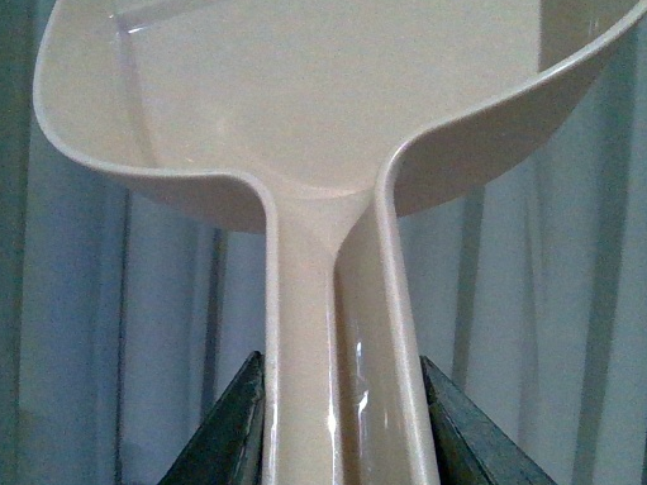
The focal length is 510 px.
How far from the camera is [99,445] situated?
0.721 metres

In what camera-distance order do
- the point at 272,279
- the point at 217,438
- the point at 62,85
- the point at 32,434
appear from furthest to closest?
the point at 32,434 > the point at 62,85 > the point at 272,279 > the point at 217,438

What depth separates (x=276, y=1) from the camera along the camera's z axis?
224 millimetres

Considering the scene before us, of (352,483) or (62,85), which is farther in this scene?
(62,85)

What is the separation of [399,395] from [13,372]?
79.9 centimetres

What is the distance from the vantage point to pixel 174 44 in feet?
0.755

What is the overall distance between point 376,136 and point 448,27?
0.167 ft

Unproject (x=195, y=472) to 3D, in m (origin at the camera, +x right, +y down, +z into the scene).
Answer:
(-0.017, 0.031, 0.066)

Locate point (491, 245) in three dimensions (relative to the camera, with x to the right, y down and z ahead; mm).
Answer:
(232, 4, 712)

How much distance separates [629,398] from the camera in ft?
2.357

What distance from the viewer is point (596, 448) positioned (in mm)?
725

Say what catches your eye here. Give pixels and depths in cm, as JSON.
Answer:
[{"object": "pale pink dustpan", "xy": [343, 93], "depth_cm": 20.1}]

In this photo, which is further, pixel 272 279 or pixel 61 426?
pixel 61 426

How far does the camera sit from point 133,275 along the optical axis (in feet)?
2.306

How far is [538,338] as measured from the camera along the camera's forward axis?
72.4 centimetres

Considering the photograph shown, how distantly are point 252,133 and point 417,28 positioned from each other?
0.249ft

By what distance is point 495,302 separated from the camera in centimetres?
71.3

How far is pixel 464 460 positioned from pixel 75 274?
738 mm
